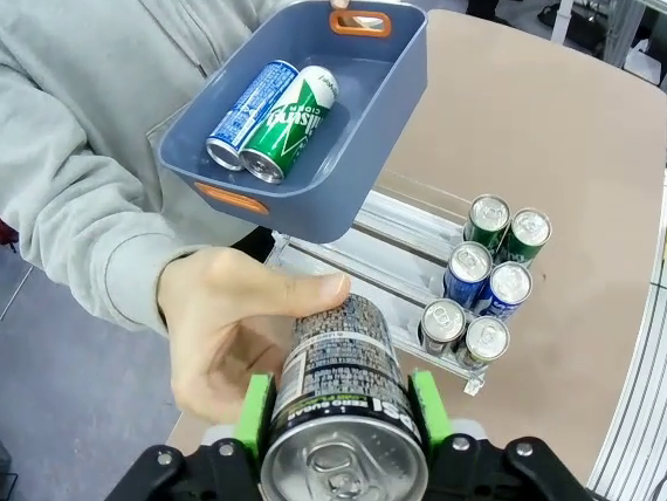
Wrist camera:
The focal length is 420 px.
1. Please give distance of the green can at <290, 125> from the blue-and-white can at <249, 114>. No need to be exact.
2 inches
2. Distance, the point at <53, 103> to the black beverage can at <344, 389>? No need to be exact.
17 inches
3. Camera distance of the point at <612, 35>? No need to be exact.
64 inches
